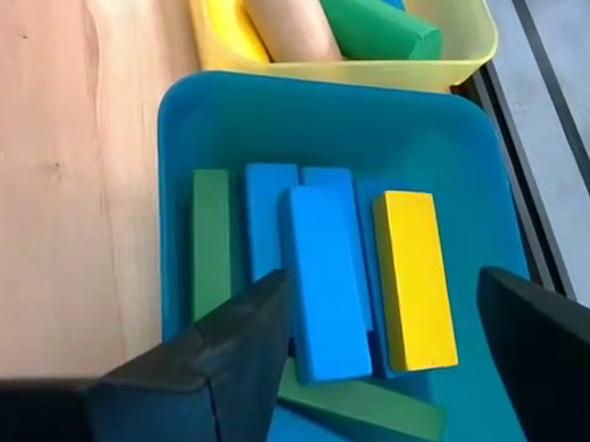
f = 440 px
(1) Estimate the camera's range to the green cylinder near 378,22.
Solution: 18.9 centimetres
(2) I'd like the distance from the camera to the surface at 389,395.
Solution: 16.7 centimetres
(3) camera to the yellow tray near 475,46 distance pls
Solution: 18.7 centimetres
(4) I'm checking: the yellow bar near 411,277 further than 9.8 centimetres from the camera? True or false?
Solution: true
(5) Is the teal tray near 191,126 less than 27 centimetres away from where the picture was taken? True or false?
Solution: true
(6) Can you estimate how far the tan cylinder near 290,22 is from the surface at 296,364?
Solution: 13.7 centimetres
